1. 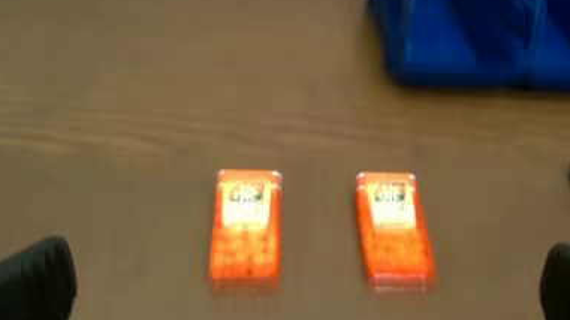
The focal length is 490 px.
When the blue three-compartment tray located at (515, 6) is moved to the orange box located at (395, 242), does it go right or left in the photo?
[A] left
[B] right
A
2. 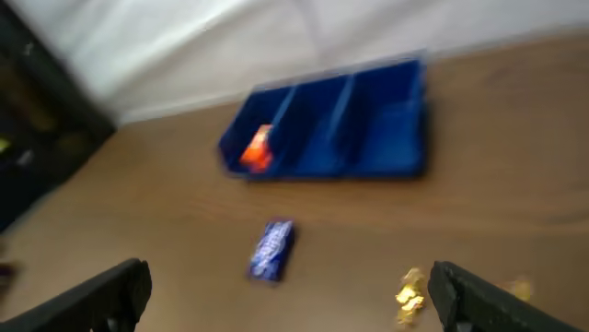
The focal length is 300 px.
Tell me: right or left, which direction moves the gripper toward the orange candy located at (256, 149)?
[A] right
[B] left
B
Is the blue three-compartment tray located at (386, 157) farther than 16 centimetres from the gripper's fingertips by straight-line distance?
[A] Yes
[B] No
A
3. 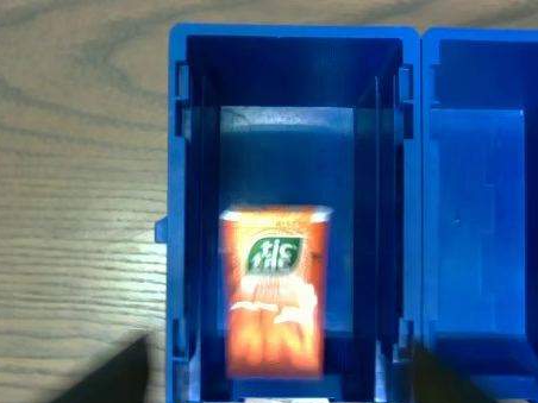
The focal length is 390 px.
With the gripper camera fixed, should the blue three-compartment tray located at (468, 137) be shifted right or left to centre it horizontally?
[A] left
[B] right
A
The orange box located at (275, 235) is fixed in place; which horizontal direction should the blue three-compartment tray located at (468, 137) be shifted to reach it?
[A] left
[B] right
A
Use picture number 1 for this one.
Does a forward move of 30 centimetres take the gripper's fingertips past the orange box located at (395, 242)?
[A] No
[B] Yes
B
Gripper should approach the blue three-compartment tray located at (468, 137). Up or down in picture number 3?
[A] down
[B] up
B
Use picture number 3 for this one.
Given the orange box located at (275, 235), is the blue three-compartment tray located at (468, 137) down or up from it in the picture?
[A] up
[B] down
A
